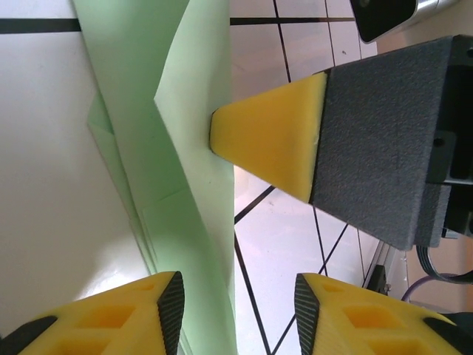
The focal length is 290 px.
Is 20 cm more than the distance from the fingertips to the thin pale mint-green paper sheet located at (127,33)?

Yep.

